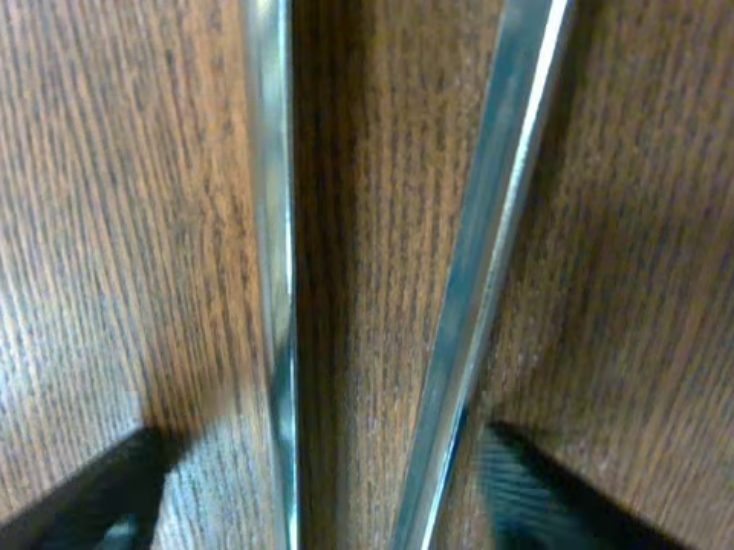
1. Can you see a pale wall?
no
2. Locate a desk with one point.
20,229
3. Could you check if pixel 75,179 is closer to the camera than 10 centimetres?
yes
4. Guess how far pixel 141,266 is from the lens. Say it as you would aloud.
eight centimetres
